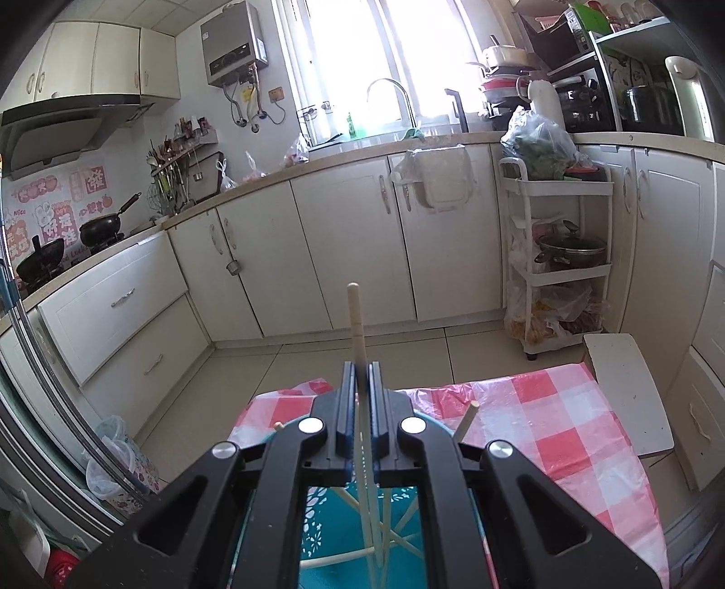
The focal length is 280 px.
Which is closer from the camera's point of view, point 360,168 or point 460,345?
point 360,168

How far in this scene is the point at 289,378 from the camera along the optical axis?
1.113 meters

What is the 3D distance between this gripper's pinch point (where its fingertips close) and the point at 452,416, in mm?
226

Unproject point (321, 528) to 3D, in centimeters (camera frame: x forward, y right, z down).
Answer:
(16.4, -3.2, 17.6)

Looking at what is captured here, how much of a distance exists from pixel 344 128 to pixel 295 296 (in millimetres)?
980

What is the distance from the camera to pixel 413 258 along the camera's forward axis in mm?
1023

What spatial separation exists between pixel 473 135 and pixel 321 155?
895 millimetres

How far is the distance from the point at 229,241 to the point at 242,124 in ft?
2.714

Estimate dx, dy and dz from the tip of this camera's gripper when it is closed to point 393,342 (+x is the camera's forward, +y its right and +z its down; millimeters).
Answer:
(1058, 133, 129)

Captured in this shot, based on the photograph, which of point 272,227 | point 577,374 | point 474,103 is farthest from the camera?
point 474,103

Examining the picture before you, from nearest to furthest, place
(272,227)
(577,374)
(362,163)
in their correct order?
(577,374), (362,163), (272,227)

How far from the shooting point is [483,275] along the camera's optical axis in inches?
39.83

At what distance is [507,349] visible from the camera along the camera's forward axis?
96.2 cm

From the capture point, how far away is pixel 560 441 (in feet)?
0.720

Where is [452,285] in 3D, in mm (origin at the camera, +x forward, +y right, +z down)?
(1051, 352, -72)

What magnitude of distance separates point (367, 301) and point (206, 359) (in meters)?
0.962

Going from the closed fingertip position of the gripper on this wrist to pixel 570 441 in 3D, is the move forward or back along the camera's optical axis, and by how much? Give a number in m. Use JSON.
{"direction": "forward", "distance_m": 0.084}

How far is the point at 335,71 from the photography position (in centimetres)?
117.6

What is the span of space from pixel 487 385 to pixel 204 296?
4.379ft

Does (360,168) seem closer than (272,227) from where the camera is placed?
Yes

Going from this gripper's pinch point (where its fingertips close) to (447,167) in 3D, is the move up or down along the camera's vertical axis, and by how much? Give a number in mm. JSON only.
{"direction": "up", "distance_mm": 440}

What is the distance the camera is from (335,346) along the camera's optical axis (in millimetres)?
1253

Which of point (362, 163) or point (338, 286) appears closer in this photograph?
point (362, 163)

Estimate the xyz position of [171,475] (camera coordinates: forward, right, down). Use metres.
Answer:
(0.695, -0.701, 0.633)

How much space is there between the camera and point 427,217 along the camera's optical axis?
93.8 cm

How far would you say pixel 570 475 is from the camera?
0.180m

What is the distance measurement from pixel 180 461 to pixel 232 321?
0.741 metres
